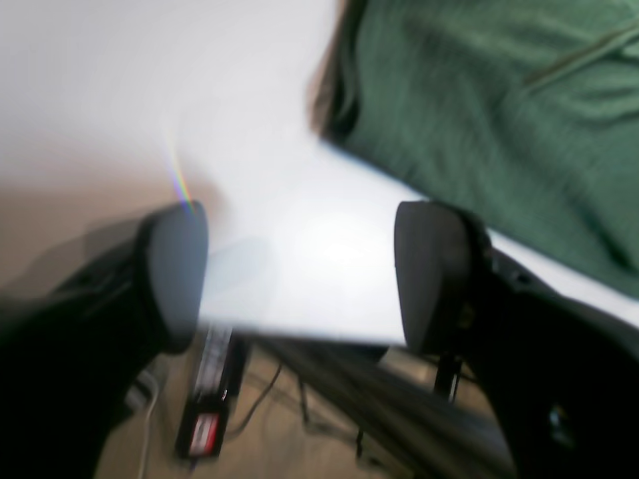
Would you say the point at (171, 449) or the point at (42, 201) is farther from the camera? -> the point at (171, 449)
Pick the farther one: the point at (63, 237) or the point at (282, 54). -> the point at (282, 54)
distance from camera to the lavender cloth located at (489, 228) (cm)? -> This image doesn't seem to have a lavender cloth in it.
